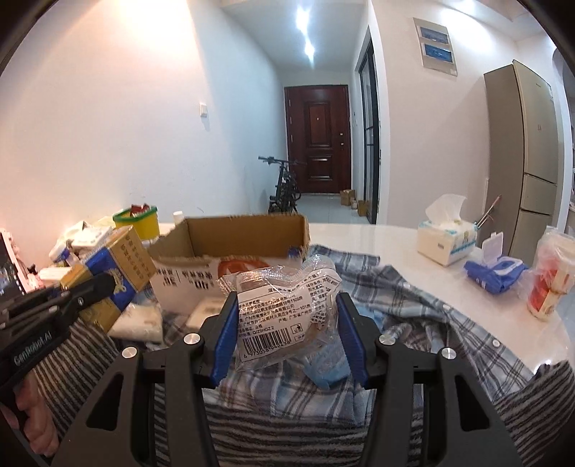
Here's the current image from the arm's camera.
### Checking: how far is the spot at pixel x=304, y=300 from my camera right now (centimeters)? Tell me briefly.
In camera coordinates, the spot at pixel x=304, y=300 has a depth of 11.2 cm.

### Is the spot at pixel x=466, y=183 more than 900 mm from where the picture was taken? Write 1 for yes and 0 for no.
1

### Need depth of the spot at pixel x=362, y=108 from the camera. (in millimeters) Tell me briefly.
From the lens, the spot at pixel x=362, y=108 is about 2630 mm away.

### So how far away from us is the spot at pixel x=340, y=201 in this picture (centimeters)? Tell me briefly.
In camera coordinates, the spot at pixel x=340, y=201 has a depth of 367.3 cm.

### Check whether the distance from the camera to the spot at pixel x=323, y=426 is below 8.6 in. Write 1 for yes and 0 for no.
1

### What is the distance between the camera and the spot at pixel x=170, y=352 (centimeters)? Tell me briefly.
The estimated depth of the spot at pixel x=170, y=352 from the camera is 6.3 cm.

